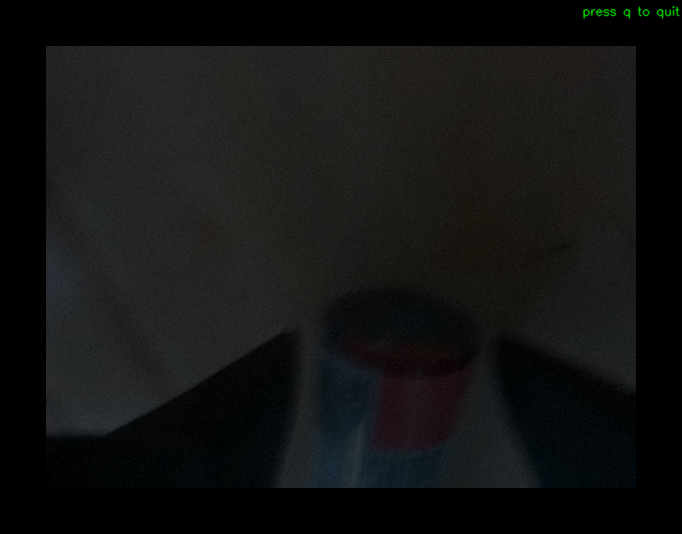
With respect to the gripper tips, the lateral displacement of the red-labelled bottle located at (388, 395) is 0.004 metres to the left.
